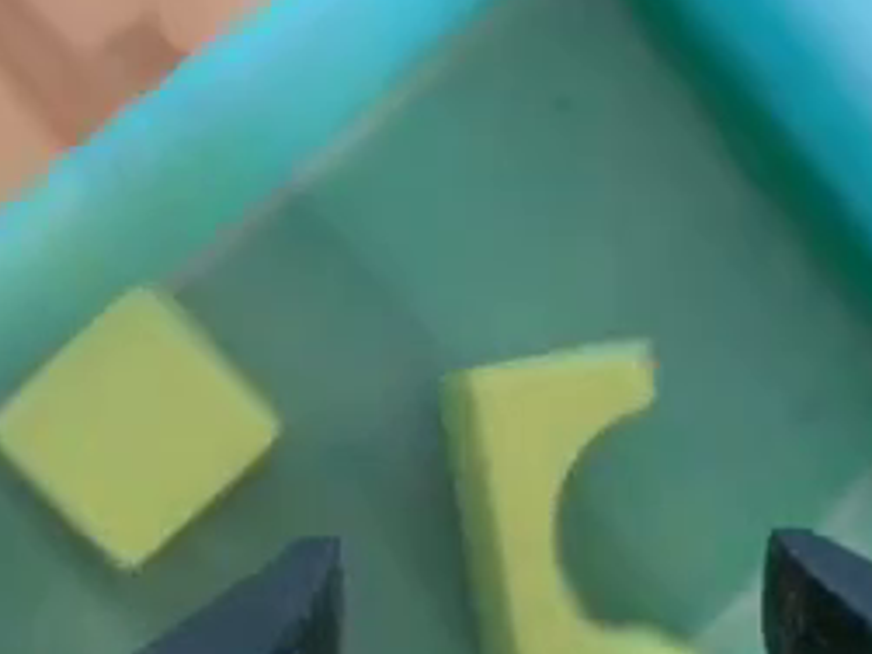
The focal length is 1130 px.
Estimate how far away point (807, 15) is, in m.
0.170
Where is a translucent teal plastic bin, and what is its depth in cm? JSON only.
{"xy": [366, 419], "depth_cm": 20.1}
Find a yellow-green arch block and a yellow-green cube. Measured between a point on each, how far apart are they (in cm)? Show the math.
Yellow-green arch block: at (550, 558), depth: about 17.3 cm
Yellow-green cube: at (133, 426), depth: about 16.1 cm
Difference in the image plane: about 6.4 cm
Depth difference = 17.3 - 16.1 = 1.2 cm
Total distance = sqrt(difference in the image plane^2 + depth difference^2) = sqrt(6.4^2 + 1.2^2) = 6.5 cm
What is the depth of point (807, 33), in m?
0.172
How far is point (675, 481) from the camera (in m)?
0.208
